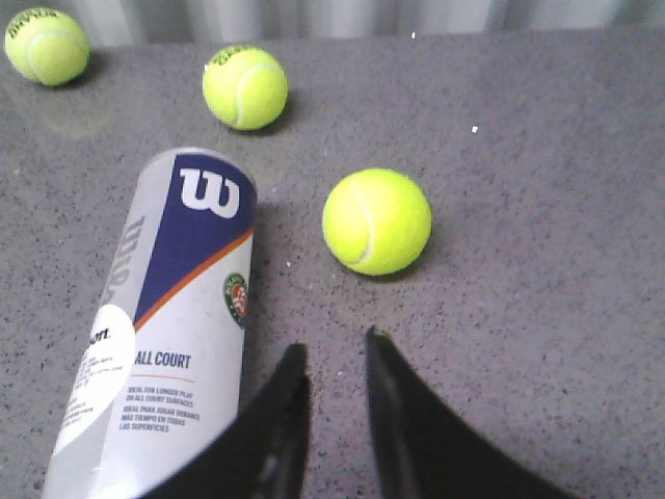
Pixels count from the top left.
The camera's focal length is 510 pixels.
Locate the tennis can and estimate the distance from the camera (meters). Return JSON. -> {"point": [165, 321], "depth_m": 0.219}
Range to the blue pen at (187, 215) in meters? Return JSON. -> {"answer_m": null}
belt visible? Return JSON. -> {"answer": false}
